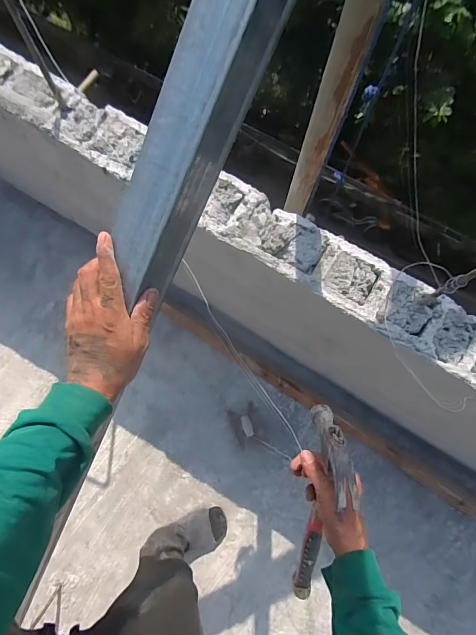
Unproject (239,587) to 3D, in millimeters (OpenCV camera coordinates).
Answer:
(6, 783, 1076)

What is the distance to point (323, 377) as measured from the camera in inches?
45.95

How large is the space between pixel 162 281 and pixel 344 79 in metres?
0.38

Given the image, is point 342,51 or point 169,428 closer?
point 342,51

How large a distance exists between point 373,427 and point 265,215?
2.618 feet

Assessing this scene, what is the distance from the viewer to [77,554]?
1084 mm

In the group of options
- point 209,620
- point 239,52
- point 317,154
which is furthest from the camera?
point 209,620

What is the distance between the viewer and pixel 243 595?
107.0 centimetres

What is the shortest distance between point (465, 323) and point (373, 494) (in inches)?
28.17

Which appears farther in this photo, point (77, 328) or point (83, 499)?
point (83, 499)

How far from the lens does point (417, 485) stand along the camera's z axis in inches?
44.87

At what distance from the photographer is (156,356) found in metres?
1.20

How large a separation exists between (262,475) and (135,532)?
41.3 centimetres

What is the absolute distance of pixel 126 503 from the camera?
112.5cm

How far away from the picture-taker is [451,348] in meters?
0.65

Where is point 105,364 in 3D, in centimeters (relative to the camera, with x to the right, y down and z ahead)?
(-12.8, 4.5, 36.1)

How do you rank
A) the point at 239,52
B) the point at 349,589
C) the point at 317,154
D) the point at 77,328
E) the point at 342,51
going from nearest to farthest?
the point at 239,52 → the point at 77,328 → the point at 349,589 → the point at 342,51 → the point at 317,154

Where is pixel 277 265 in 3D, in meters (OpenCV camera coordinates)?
(0.071, -0.095, 0.681)

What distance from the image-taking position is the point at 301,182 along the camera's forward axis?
74.7 centimetres

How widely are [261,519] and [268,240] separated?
86.3 cm

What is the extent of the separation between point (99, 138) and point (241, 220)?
33.8cm

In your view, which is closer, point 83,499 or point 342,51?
point 342,51

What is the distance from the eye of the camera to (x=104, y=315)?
14.30 inches
